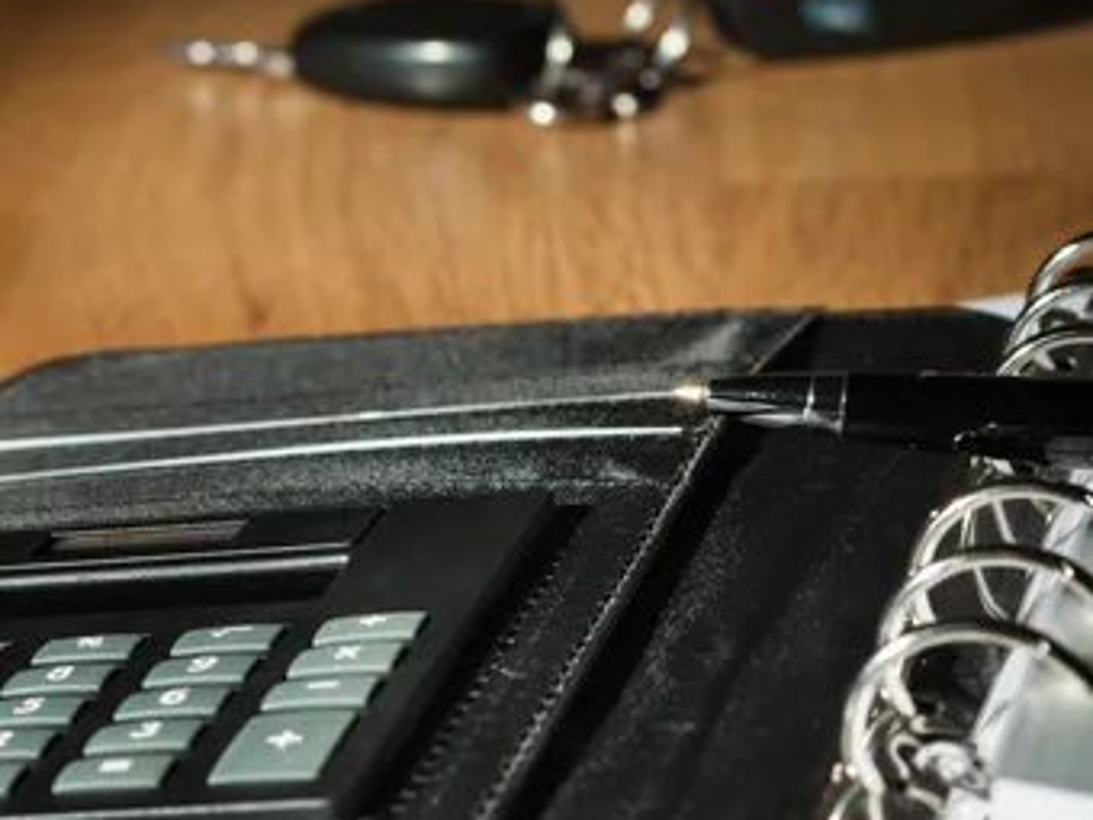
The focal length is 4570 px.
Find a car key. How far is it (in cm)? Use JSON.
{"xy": [477, 53], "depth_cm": 77.1}
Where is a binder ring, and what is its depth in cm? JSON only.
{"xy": [924, 644], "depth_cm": 44.0}
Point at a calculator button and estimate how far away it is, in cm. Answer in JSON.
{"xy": [281, 747], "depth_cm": 45.4}
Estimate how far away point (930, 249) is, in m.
0.67
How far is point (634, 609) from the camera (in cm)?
48.7
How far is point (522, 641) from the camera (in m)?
0.48
